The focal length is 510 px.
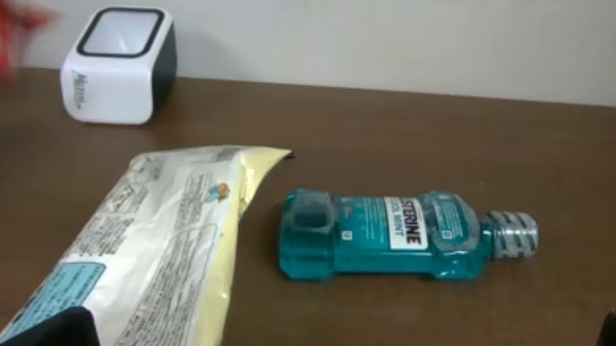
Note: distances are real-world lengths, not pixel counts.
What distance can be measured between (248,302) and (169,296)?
2.24 inches

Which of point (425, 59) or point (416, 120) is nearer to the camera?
point (416, 120)

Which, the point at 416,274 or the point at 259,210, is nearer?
the point at 416,274

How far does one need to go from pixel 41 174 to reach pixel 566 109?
550mm

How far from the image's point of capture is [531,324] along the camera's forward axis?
1.024ft

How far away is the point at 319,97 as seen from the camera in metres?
0.598

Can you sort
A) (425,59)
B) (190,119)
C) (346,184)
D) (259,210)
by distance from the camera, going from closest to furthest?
(259,210) → (346,184) → (190,119) → (425,59)

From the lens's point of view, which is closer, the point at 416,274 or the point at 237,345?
the point at 237,345

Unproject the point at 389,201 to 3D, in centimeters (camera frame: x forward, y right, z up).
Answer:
(36.2, 5.8, -2.0)

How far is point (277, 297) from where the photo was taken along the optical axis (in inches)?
13.12

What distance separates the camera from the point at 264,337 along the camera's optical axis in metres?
0.307

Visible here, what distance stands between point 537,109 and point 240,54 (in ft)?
1.177

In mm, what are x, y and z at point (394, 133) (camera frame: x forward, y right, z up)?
(524, 89, 41)

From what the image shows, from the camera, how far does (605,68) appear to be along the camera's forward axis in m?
0.570

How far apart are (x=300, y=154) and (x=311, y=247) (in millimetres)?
172

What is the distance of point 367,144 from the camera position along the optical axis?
50.4 centimetres

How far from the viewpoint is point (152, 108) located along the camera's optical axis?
52.8 cm

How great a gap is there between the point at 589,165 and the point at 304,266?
1.034 ft

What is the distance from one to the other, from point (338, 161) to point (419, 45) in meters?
0.204

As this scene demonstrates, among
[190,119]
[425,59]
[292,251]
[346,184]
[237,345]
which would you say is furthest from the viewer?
[425,59]

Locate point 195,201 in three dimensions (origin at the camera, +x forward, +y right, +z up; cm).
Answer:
(35.3, -7.5, -1.9)

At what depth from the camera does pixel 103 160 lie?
476 millimetres

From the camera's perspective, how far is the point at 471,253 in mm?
326
